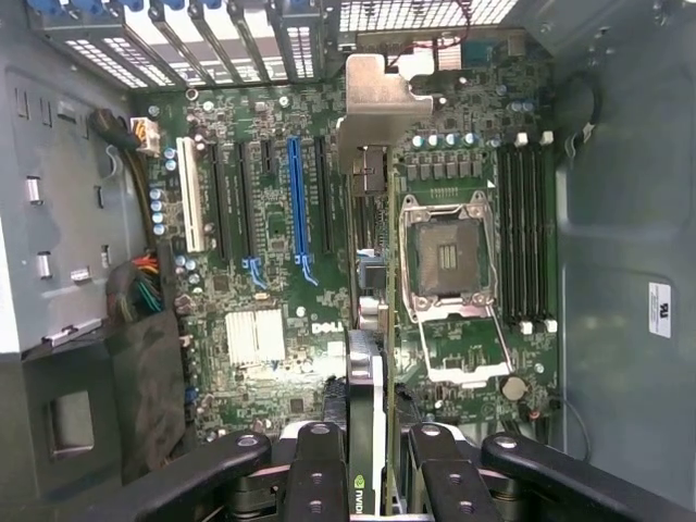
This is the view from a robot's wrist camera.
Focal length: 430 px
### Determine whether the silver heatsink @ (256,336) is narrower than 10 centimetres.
yep

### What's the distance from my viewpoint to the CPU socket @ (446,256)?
34.5 centimetres

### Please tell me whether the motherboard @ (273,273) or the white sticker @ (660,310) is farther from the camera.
the motherboard

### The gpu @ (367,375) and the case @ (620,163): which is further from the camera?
the case

